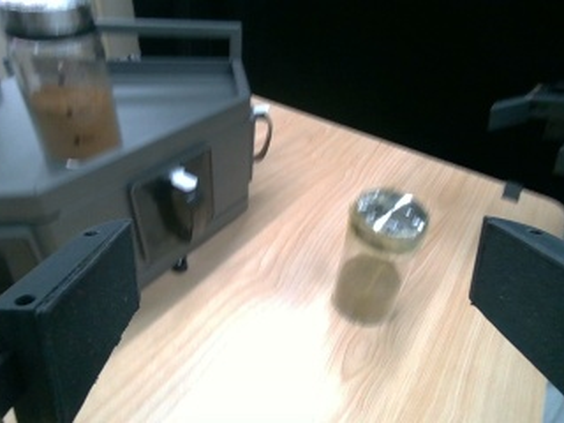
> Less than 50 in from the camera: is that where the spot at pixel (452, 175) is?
Yes
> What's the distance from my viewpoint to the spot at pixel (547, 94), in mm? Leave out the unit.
432
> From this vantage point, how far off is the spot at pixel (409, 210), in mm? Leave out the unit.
337
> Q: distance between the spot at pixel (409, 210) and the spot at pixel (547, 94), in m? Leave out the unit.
0.241
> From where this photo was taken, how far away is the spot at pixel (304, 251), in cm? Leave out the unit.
45.5
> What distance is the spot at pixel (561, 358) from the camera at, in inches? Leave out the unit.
2.9
